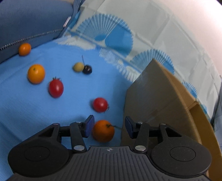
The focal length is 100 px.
**How far is the cardboard box at pixel <159, 100> from where the picture was taken?**
15.1 centimetres.

**distance from camera to the point at <152, 22>?**
38.8 centimetres.

**Camera-to-beige ball at pixel <78, 67> range?**
25.6 centimetres.

**Which one is closer up, the red tomato at pixel <100, 104> or the dark cherry at pixel <87, 69>?**
The red tomato.

